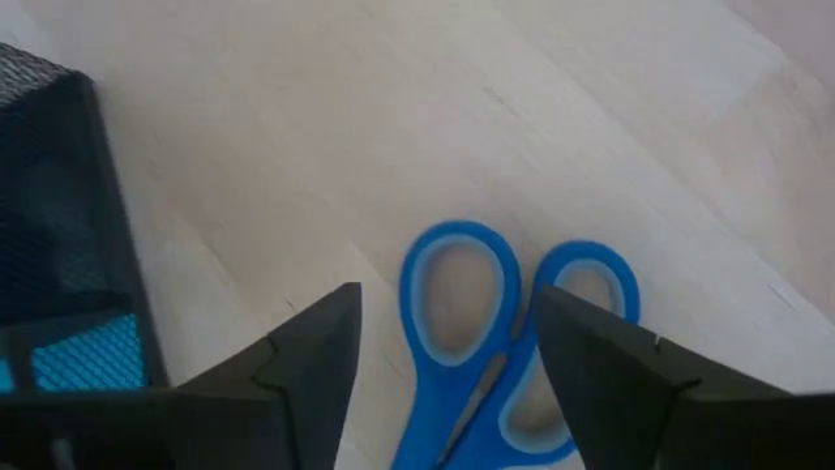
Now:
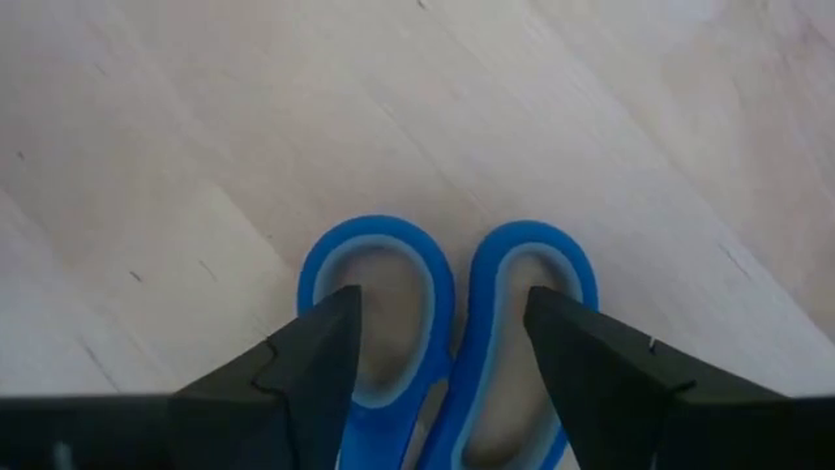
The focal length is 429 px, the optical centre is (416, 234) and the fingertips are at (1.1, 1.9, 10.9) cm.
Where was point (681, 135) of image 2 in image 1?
[724, 191]
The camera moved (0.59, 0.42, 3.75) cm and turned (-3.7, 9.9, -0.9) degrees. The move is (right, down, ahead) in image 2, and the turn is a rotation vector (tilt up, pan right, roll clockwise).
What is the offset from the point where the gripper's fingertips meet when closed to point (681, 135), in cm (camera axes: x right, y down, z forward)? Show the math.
In image 1: (724, 191)
Lens distortion: small
Corrected for the turn = (724, 191) rotated by (3.7, -9.9, 0.9) degrees = (626, 172)
Shift in x = 626 - 681 = -55 px
Pixels from centre = 626 - 416 = 210 px
Depth = (focal length × move right - pixels from centre × move ahead) / shift = (429 × 0.59 - 210 × 3.75) / (-55) = (253.11 - 787.5) / (-55) = -534.39 / (-55) = 9.7 cm
Right of the camera = (x - centre x) × depth / focal length = (681 - 416) × 9.7 / 429 = 6.0 cm
Down from the camera = (y - centre y) × depth / focal length = (135 - 234) × 9.7 / 429 = -2.2 cm
From the fingertips = (right, down, depth) - fingertips = (6.0, -2.2, 9.7) - (1.1, 1.9, 10.9) = (4.9, -4.1, -1.2) cm
Between the fingers? no
